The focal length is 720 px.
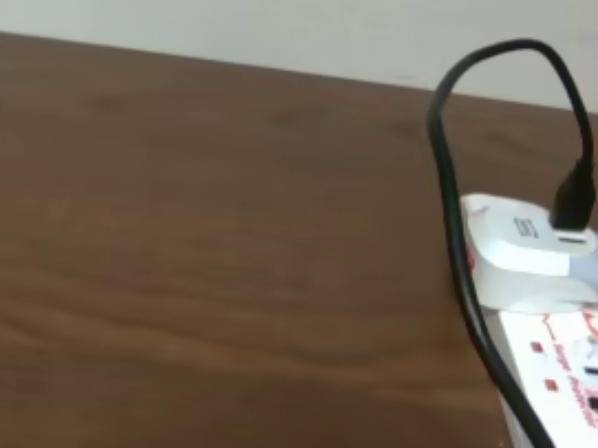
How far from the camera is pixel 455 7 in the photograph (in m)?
0.587

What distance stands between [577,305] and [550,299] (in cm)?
1.7

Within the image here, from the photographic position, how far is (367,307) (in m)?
0.372

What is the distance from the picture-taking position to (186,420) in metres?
0.300

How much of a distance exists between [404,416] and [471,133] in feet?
0.951

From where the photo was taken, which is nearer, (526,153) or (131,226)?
(131,226)

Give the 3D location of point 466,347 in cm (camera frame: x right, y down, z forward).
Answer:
(8.0, 5.9, 35.9)

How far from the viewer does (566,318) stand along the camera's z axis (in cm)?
35.4

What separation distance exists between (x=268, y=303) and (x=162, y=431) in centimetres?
9.3

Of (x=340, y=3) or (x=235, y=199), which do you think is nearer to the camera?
(x=235, y=199)

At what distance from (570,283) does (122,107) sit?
32.8 cm

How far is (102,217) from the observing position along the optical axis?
15.94 inches

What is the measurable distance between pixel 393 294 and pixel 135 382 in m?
0.143

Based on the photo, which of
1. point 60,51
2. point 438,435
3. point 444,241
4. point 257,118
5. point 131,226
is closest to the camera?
point 438,435

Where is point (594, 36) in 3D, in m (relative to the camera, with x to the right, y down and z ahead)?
(0.244, -0.156, 0.601)

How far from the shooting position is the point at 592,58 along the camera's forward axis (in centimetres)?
61.2

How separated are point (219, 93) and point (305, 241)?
19.4 centimetres

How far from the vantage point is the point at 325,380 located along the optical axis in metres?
0.329

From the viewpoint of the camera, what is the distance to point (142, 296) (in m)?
0.356

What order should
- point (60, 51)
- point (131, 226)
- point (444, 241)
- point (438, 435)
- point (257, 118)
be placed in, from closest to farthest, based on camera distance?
point (438, 435) → point (131, 226) → point (444, 241) → point (257, 118) → point (60, 51)

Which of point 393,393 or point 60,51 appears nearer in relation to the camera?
point 393,393

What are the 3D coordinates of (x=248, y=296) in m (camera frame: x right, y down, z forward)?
(-0.026, 0.037, 0.368)

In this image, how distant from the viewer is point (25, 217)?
39.5 centimetres
